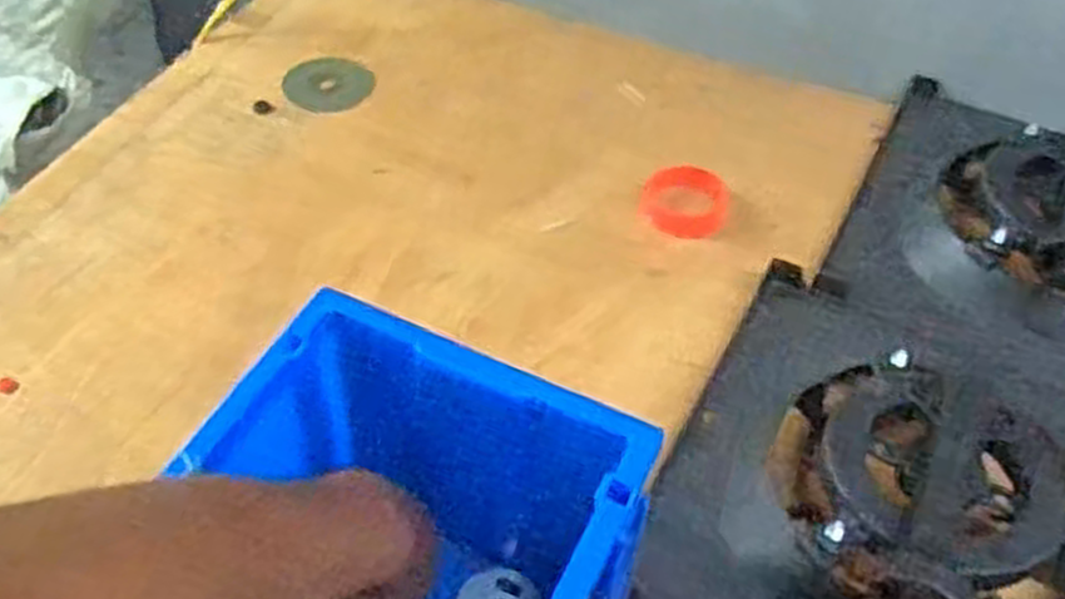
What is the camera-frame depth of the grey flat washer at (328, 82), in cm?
99.8
